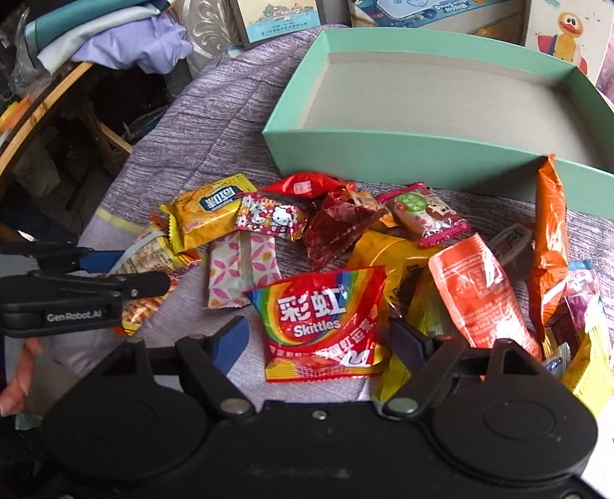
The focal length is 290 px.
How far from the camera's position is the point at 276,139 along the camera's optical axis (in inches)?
8.22

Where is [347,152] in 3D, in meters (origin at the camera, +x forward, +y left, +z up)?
(0.207, -0.023, 0.076)

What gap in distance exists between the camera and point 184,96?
0.372m

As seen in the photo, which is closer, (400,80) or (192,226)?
(192,226)

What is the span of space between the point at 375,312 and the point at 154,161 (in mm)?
341

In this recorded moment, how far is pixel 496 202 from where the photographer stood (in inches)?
7.93

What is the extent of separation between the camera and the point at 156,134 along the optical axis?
0.331 metres

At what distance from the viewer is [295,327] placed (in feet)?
0.518

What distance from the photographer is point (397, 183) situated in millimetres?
225

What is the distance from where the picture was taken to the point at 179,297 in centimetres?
21.6

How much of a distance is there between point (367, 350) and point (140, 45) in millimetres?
461

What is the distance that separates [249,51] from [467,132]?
0.376 metres

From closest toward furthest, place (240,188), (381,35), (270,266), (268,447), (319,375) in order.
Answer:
(268,447) → (319,375) → (270,266) → (240,188) → (381,35)

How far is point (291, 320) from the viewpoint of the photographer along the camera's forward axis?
0.159 metres

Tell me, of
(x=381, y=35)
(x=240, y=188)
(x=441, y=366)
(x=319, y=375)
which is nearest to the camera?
(x=441, y=366)

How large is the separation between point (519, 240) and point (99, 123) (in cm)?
85.5

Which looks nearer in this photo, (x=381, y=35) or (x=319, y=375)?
(x=319, y=375)

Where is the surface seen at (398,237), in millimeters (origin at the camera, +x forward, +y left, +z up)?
(190, -55, 11)

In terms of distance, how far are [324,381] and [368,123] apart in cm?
23.8

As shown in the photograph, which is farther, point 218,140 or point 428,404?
point 218,140

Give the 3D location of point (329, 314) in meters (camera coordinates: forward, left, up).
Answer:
(0.160, -0.007, -0.035)

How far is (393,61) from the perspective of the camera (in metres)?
0.315

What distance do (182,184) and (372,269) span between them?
23.5 cm
